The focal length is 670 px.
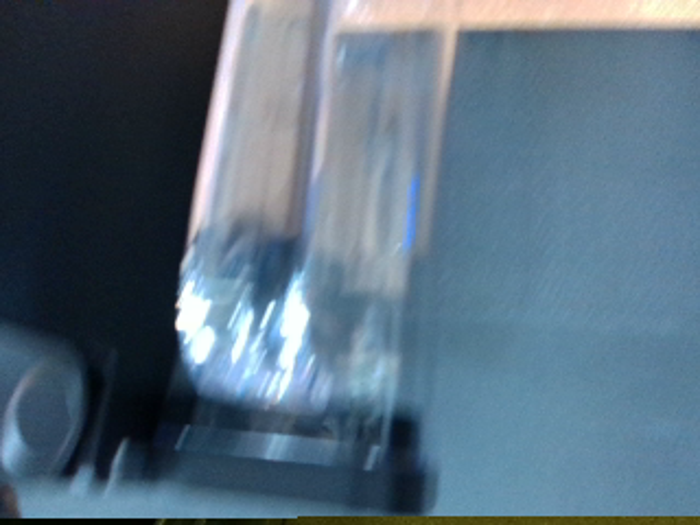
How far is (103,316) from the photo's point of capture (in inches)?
6.46

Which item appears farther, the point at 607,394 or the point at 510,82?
the point at 510,82

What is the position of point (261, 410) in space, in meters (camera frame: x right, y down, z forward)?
(-0.026, 0.039, 0.176)

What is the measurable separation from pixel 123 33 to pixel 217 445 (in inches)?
4.21

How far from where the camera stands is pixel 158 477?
0.18 metres

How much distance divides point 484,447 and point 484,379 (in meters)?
0.04

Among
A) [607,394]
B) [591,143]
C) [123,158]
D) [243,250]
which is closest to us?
[243,250]

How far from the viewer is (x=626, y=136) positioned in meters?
0.42

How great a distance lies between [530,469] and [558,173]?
6.96 inches

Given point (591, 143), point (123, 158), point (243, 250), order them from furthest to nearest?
1. point (591, 143)
2. point (123, 158)
3. point (243, 250)

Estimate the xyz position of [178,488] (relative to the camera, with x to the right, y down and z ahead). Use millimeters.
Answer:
(-48, 60, 177)

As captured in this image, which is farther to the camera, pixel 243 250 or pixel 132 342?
pixel 132 342

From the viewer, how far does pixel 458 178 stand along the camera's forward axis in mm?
426

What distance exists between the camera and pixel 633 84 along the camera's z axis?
1.397 feet

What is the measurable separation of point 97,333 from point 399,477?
0.270ft

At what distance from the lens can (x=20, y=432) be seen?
0.457 feet

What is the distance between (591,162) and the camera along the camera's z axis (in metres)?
0.41

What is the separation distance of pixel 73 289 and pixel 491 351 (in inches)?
10.96

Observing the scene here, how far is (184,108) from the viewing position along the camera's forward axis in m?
0.20

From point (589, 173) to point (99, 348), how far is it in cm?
32.9

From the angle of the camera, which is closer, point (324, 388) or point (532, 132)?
point (324, 388)

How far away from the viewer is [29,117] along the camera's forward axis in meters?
0.14

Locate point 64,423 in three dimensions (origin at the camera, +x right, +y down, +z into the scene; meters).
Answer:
(-0.067, 0.037, 0.153)
